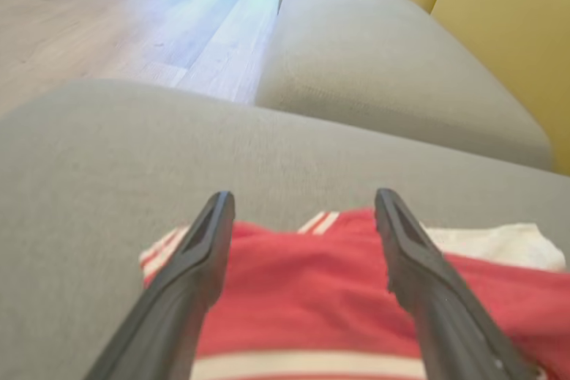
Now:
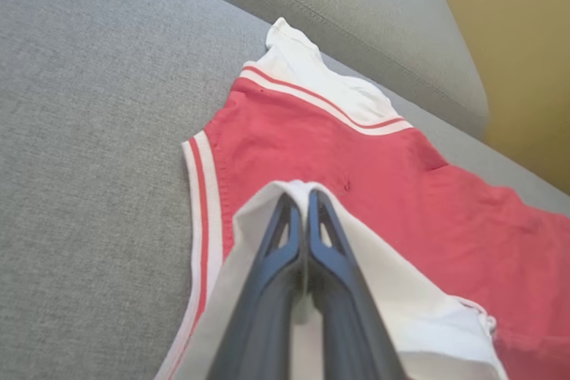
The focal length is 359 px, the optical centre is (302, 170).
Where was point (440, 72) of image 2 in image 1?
[484, 120]
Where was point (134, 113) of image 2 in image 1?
[242, 197]
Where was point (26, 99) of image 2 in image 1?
[179, 200]
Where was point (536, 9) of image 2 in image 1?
[563, 40]
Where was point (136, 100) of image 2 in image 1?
[242, 189]
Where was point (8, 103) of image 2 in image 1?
[170, 204]
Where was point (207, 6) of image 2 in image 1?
[274, 120]
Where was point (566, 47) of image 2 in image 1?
out of view
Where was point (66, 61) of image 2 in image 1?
[196, 174]
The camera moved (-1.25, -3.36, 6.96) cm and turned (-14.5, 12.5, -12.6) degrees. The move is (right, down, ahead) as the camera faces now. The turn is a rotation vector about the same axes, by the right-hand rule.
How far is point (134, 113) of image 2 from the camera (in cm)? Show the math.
Same point in image 1: (242, 197)
Lens distortion: small
Without the rotation = (242, 197) rotated by (14.5, -12.5, 12.6) degrees = (161, 80)
Disparity in y = 80 − 113 = -33 px
Pixels from centre = 80 − 170 = -90 px
Depth = (focal length × move down − pixels from centre × move ahead) / disparity = (359 × (-3.36) − (-90) × 6.96) / (-33) = (-1206.24 − (-626.4)) / (-33) = -579.84 / (-33) = 17.6 cm
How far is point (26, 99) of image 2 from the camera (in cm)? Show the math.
Same point in image 1: (179, 200)
Lens distortion: too large to triangulate
Estimated depth ≈ 15.9 cm
